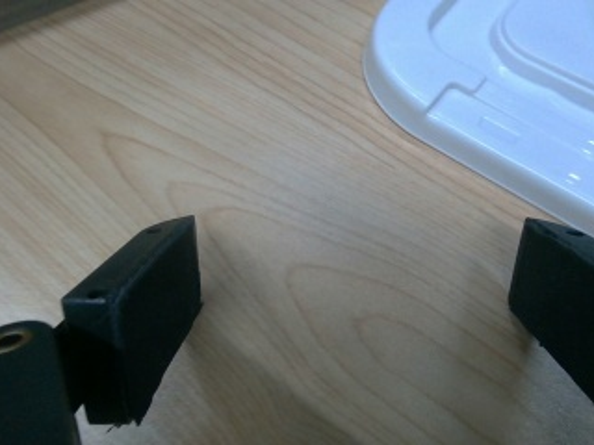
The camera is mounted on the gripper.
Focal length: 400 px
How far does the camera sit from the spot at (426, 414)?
Estimated at 88 mm.
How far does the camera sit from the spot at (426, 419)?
Estimated at 88 mm.
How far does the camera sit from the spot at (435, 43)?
Estimated at 132 mm.
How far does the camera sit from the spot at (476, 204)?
Estimated at 112 mm.
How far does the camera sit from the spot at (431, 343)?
Estimated at 95 mm.
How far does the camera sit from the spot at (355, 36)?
Estimated at 148 mm.
